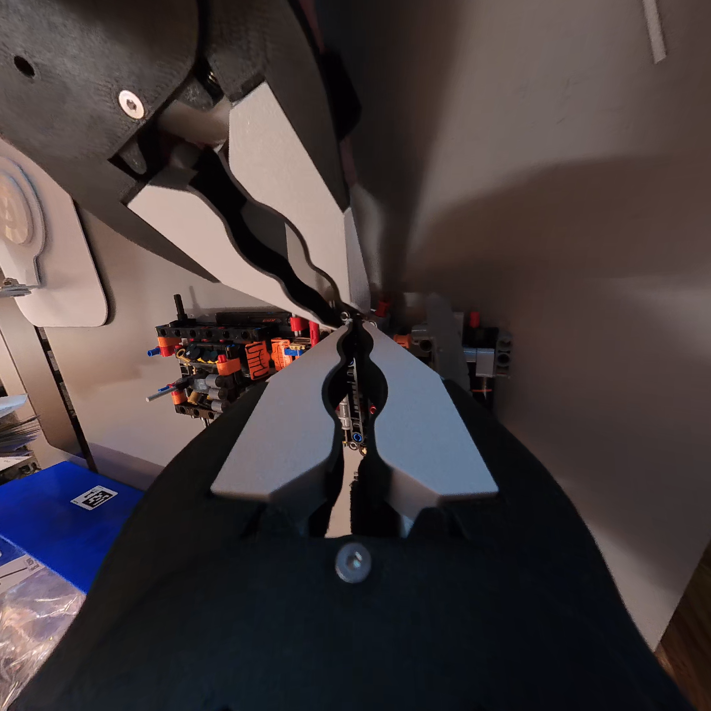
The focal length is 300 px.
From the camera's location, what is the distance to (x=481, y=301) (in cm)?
15.7

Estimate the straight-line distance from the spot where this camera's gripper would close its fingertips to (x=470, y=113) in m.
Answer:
0.108

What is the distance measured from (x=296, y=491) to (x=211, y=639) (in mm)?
27

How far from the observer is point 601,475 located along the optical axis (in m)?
0.161

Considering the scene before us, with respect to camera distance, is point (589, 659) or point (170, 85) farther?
point (170, 85)

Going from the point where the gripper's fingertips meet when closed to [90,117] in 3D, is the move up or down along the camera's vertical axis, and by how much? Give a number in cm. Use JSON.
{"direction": "up", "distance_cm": 4.9}

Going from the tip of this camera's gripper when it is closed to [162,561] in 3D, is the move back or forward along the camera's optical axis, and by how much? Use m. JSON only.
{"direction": "back", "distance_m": 0.099}

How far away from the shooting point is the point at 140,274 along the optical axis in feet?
0.827

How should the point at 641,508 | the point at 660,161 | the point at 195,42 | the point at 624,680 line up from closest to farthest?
the point at 624,680, the point at 195,42, the point at 660,161, the point at 641,508

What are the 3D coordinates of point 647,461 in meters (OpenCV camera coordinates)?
(0.147, 0.054, 0.151)

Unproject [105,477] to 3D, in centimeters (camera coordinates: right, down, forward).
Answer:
(-33.6, 16.3, 40.0)

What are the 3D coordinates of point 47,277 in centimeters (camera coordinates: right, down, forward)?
(-31.1, -7.9, 30.1)

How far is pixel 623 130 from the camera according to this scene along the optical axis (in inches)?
4.63

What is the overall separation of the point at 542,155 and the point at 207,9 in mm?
131

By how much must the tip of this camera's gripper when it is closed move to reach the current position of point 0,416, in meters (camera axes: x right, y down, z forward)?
(-0.339, 0.074, 0.133)

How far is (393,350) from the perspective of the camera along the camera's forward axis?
4.28 inches

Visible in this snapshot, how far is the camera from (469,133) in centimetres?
13.7

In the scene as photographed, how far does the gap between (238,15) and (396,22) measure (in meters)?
0.107

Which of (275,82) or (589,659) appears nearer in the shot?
(589,659)

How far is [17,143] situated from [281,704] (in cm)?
14.6

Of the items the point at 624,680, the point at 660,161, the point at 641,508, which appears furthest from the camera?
the point at 641,508

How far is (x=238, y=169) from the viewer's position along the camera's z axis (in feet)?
0.310

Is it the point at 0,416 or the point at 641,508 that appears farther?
the point at 0,416

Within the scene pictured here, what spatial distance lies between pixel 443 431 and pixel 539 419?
0.388 ft

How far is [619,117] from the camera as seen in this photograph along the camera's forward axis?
0.117 m

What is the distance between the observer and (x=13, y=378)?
0.419 m

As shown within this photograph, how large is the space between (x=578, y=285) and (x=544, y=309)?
0.056 ft
